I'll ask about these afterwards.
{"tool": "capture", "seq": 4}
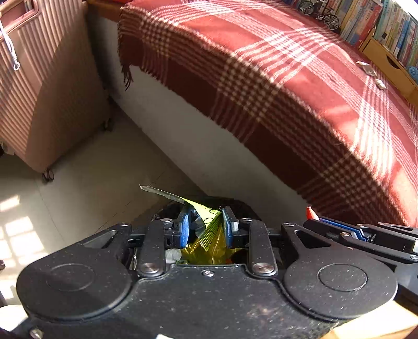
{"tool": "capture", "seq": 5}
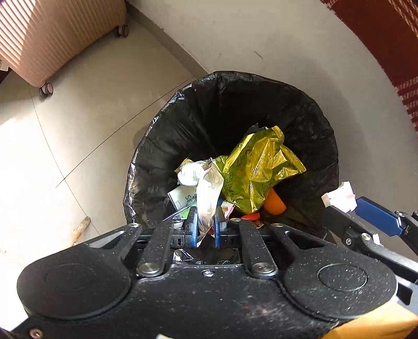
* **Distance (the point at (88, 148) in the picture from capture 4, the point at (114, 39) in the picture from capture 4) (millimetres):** 571
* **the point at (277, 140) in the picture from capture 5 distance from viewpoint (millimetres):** 333
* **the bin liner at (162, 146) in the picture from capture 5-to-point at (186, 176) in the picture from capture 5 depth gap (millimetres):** 47
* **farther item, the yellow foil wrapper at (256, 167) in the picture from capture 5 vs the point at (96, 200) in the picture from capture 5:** point at (96, 200) in the picture from capture 5
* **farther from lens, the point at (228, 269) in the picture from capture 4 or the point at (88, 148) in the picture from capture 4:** point at (88, 148) in the picture from capture 4
